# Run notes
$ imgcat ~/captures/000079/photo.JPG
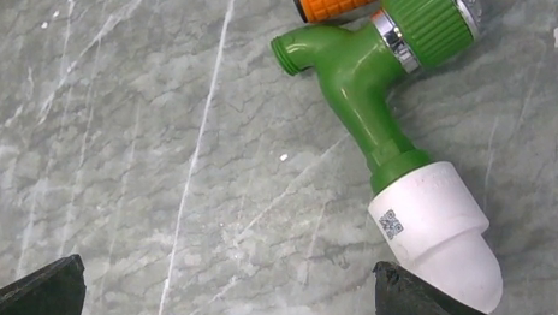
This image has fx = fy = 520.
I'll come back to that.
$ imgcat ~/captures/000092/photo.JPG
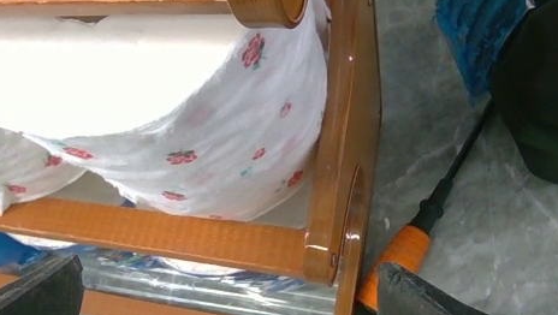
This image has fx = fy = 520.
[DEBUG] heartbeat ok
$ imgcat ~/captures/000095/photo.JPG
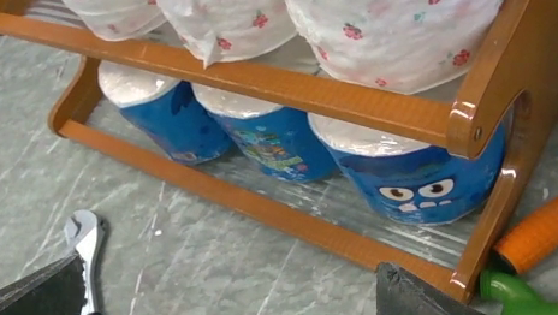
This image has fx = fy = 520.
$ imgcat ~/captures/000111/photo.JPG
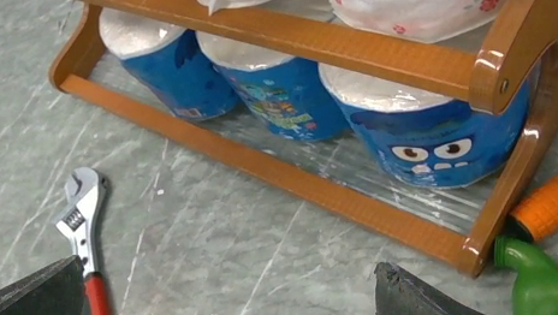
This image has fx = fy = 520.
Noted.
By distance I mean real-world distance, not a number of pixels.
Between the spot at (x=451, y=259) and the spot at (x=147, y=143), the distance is thirty-two centimetres.
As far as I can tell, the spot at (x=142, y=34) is forty centimetres from the camera.
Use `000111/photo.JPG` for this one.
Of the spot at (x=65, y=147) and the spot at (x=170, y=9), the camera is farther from the spot at (x=65, y=147).
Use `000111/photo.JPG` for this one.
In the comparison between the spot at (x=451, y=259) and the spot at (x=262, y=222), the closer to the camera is the spot at (x=451, y=259).
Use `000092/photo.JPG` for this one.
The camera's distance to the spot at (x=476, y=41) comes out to thirty centimetres.
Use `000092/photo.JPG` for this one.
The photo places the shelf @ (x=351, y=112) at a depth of twenty-three centimetres.
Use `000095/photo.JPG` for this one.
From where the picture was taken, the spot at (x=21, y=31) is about forty-seven centimetres away.
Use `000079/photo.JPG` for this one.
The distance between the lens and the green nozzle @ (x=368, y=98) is twenty-three centimetres.
